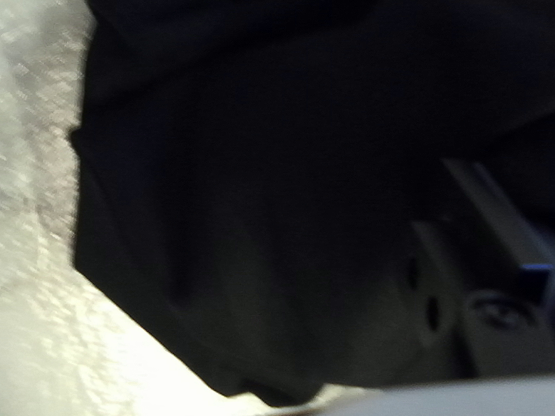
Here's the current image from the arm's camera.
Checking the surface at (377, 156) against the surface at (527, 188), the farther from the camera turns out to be the surface at (377, 156).
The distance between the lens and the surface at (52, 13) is 26.1 centimetres.
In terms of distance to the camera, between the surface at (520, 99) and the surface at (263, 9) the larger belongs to the surface at (263, 9).
